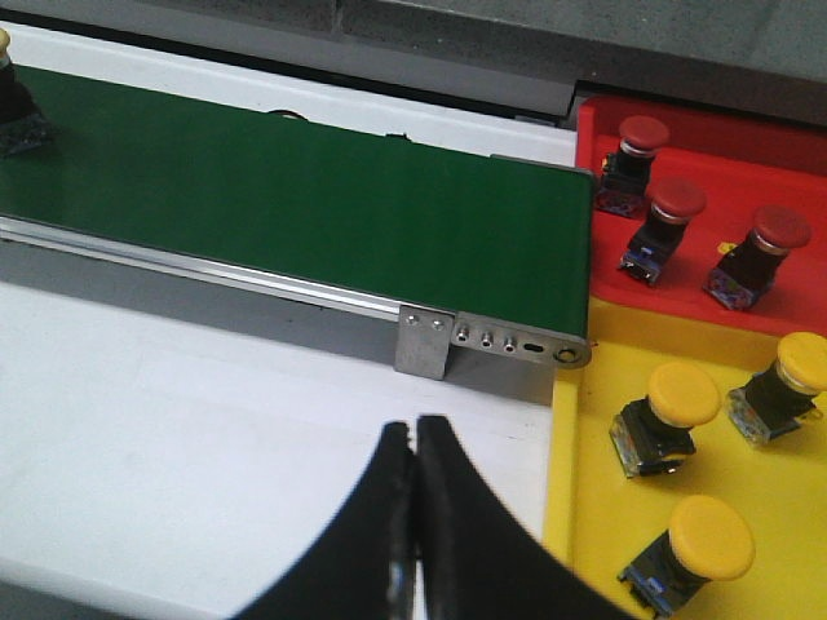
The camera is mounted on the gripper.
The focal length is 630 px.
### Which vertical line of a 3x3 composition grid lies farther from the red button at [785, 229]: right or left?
Left

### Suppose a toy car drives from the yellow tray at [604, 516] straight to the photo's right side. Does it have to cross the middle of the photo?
No

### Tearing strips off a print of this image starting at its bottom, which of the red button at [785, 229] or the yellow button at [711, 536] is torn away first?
The yellow button

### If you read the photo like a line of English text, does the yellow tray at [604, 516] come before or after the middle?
After

